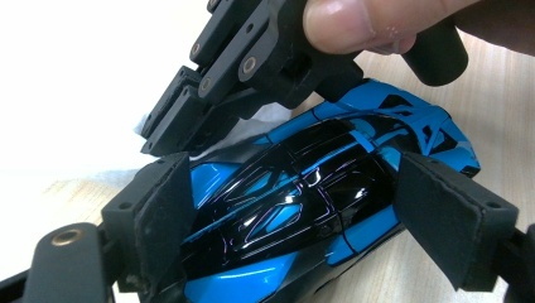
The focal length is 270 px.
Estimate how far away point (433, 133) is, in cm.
10.5
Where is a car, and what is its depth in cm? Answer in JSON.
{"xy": [294, 188], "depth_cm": 8.5}
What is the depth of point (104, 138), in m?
0.150
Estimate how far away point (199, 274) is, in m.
0.077
